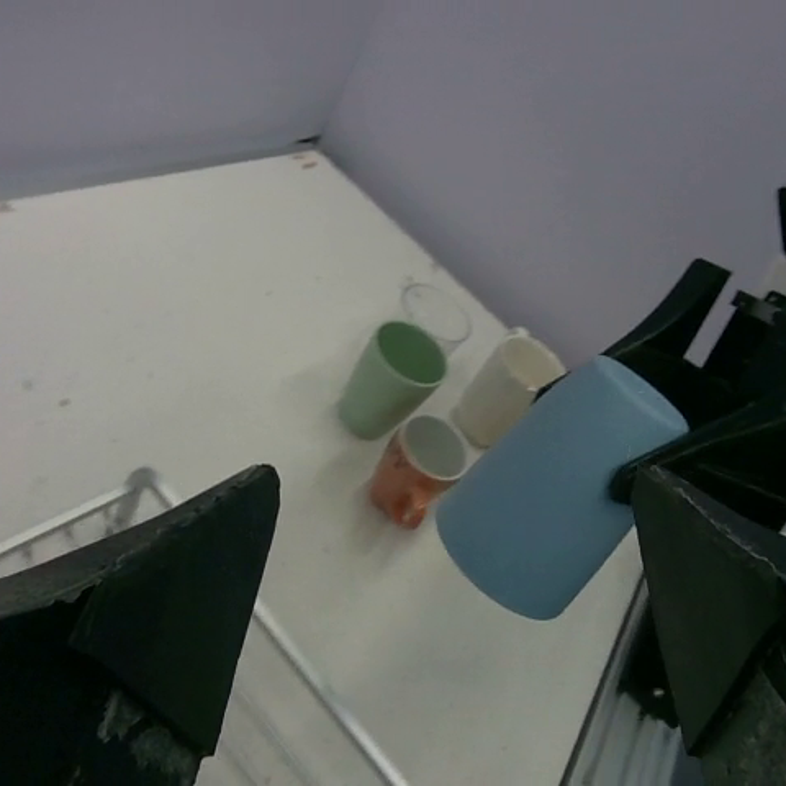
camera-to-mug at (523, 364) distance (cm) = 71
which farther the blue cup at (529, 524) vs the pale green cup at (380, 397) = pale green cup
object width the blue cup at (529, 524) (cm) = 7
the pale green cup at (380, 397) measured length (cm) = 12
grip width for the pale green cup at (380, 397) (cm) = 7
